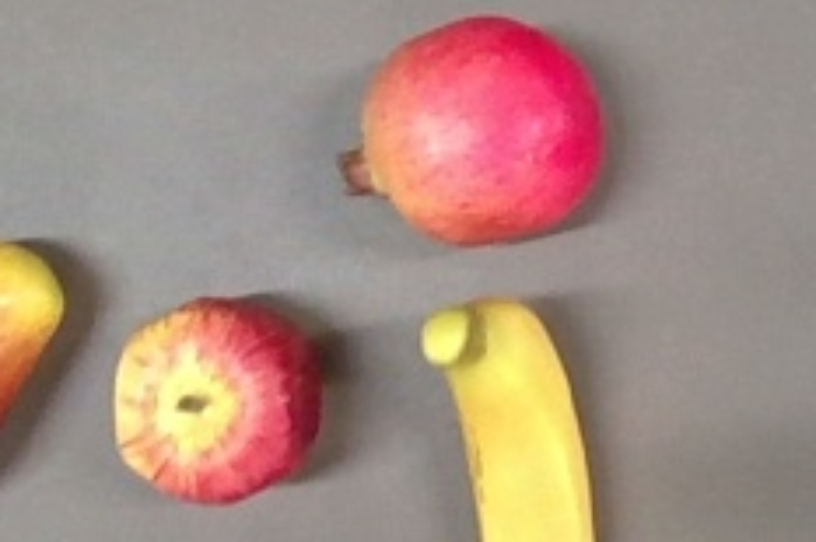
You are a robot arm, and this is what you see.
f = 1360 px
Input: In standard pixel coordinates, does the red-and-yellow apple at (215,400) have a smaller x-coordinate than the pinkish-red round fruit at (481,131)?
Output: yes
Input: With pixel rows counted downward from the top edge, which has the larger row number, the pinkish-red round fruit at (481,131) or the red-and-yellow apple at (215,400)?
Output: the red-and-yellow apple
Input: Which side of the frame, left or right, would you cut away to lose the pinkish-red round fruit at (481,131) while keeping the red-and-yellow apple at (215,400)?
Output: right
